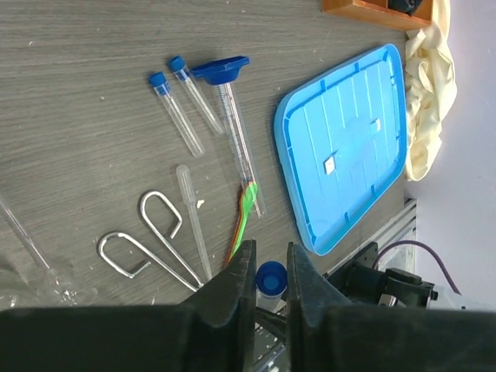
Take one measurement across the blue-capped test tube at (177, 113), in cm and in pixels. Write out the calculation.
Actual span ≈ 8.6 cm
Endpoints: (154, 74), (202, 155)
Apparent span = √((202 - 154)² + (155 - 74)²) = 94 px
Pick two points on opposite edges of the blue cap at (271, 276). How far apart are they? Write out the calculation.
Actual span ≈ 1.3 cm
Endpoints: (271, 261), (271, 296)
Apparent span = 296 - 261 = 35 px
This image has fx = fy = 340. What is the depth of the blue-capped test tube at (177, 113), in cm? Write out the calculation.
Depth = focal length · actual span / apparent span = 340 · 8.6 / 94 = 31.1 cm
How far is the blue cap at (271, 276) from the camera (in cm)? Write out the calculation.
Depth = focal length · actual span / apparent span = 340 · 1.3 / 35 = 12.6 cm
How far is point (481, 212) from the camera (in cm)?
72.1
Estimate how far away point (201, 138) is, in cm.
34.0
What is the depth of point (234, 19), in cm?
34.6
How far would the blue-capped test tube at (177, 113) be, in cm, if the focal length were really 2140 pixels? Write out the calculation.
Depth = focal length · actual span / apparent span = 2140 · 8.6 / 94 = 195.8 cm
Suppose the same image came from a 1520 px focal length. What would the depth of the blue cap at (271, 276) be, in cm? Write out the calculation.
Depth = focal length · actual span / apparent span = 1520 · 1.3 / 35 = 56.5 cm
